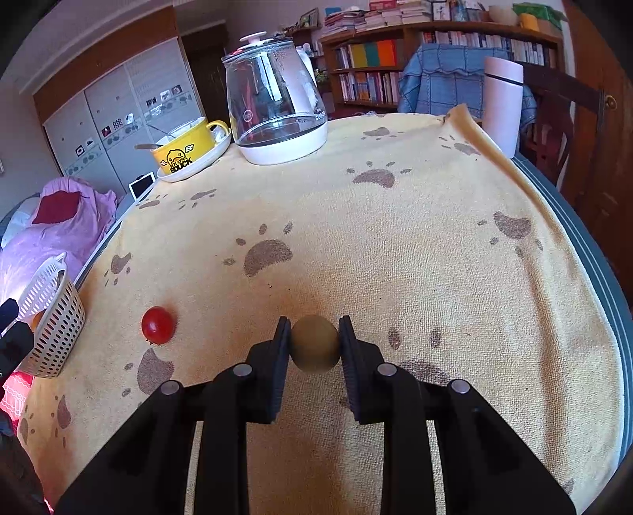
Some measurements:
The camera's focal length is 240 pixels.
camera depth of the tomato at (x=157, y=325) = 153 millimetres
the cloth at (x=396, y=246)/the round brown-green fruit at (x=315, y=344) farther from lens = The cloth
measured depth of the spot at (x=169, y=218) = 292 millimetres
